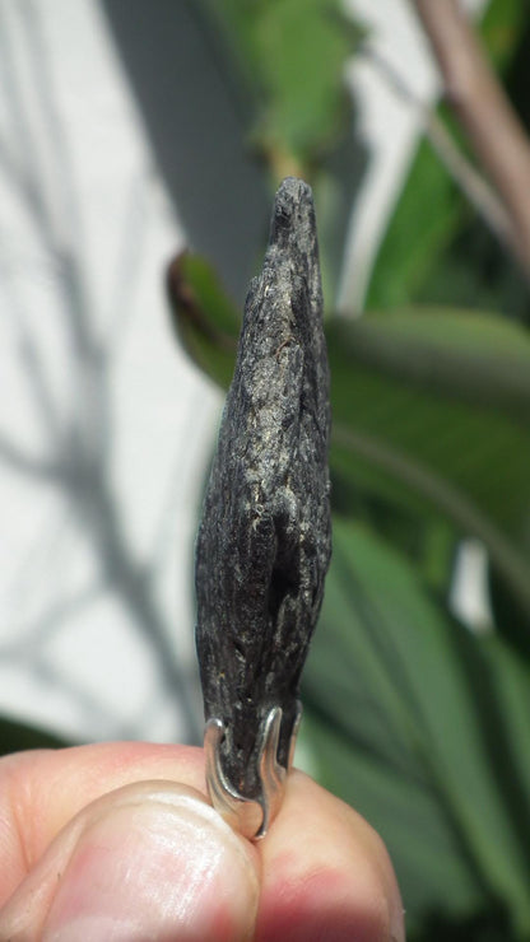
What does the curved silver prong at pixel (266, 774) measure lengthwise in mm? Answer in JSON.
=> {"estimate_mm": 11}
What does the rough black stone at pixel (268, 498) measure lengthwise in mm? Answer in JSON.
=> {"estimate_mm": 48}
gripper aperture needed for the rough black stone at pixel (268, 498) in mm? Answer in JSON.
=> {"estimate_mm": 10}
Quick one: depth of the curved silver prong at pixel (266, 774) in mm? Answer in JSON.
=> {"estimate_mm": 121}
